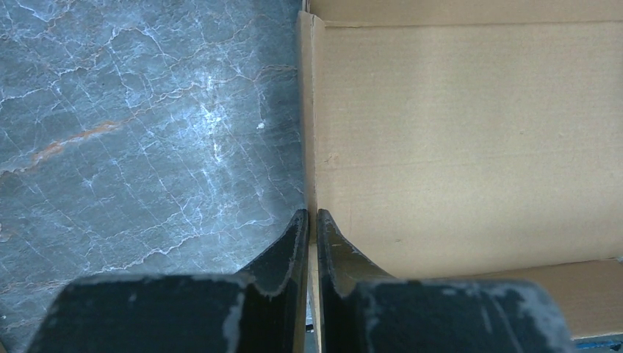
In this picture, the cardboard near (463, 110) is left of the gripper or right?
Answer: right
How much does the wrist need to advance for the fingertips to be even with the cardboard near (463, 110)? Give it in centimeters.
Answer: 7.7 centimeters
